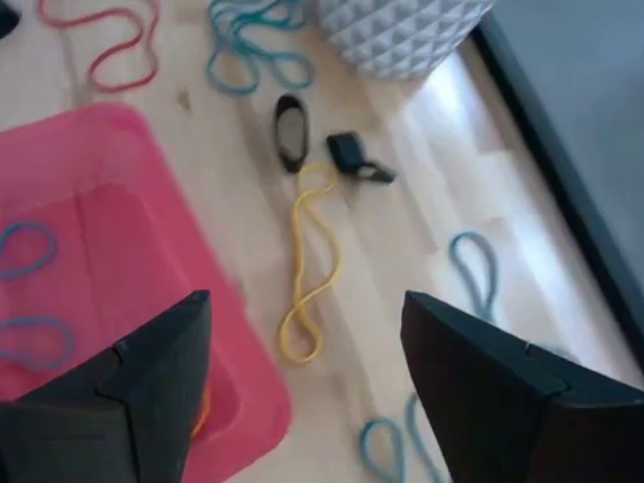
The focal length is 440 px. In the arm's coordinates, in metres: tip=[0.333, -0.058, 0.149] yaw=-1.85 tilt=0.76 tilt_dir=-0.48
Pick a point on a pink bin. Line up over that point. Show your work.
Pink bin: at (71, 173)
Where the gripper would land: (251, 364)
Offset right in the image ≈ -0.110 m
Offset up in the image ≈ 0.114 m
Image right, in the arm's axes = (cos(yaw), sin(yaw)) = (cos(-1.85), sin(-1.85)) = (-0.276, -0.961)
Image up, in the arm's axes = (-sin(yaw), cos(yaw)) = (0.961, -0.276)
Move = offset right × image right + offset up × image up = -0.110 × (-0.276, -0.961) + 0.114 × (0.961, -0.276) = (0.140, 0.074) m
New position = tip + move = (0.333, -0.058) + (0.140, 0.074) = (0.473, 0.016) m
Length of the move = √(0.140² + 0.074²) = 0.158 m
Lined up already (within 0.02 m)? 0.158 ≥ 0.02, so no
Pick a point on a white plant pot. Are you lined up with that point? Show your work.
White plant pot: at (393, 38)
Where the gripper would land: (251, 364)
Offset right in the image ≈ 0.101 m
Offset up in the image ≈ 0.235 m
Image right, in the arm's axes = (cos(yaw), sin(yaw)) = (cos(-1.85), sin(-1.85)) = (-0.276, -0.961)
Image up, in the arm's axes = (-sin(yaw), cos(yaw)) = (0.961, -0.276)
Move = offset right × image right + offset up × image up = 0.101 × (-0.276, -0.961) + 0.235 × (0.961, -0.276) = (0.198, -0.162) m
New position = tip + move = (0.333, -0.058) + (0.198, -0.162) = (0.531, -0.220) m
Length of the move = √(0.198² + (-0.162)²) = 0.256 m
Lined up (within 0.02 m)? 0.256 ≥ 0.02, so no
